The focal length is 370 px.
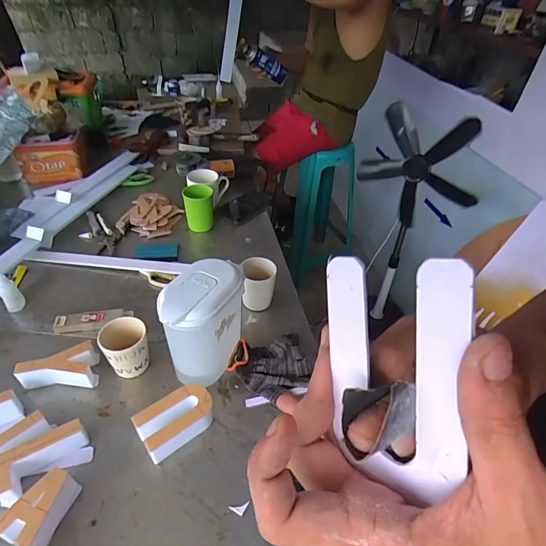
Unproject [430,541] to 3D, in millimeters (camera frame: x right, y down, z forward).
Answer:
(57, 97, 136)

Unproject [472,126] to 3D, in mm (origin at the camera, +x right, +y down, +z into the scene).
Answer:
(572, -418, 1072)

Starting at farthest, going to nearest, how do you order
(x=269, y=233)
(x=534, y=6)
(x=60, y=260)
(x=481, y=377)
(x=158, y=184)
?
(x=534, y=6) > (x=158, y=184) > (x=269, y=233) > (x=60, y=260) > (x=481, y=377)

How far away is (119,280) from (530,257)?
1.044 metres

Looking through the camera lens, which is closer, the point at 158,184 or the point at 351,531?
the point at 351,531

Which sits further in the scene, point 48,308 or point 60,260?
point 60,260

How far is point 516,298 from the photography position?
101.7 centimetres

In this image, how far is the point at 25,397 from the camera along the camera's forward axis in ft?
2.063

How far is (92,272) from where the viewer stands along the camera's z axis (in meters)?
0.864

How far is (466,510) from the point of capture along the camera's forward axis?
13.7 cm

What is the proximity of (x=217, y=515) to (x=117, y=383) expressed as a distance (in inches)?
10.80

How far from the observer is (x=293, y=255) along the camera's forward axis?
2.259 metres

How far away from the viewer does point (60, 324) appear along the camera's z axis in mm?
724

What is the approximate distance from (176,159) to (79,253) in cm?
43.1

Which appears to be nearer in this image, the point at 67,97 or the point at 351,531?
the point at 351,531

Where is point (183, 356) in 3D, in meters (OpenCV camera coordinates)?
(-0.146, 0.136, 0.610)

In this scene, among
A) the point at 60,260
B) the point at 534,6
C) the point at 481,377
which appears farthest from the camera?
the point at 534,6

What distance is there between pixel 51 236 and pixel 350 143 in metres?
1.301

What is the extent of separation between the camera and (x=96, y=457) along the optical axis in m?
0.549

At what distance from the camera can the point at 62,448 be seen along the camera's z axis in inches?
21.52

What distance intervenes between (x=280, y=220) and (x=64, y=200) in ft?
3.521

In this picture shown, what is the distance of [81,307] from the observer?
0.788m

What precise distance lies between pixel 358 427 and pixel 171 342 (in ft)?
1.618
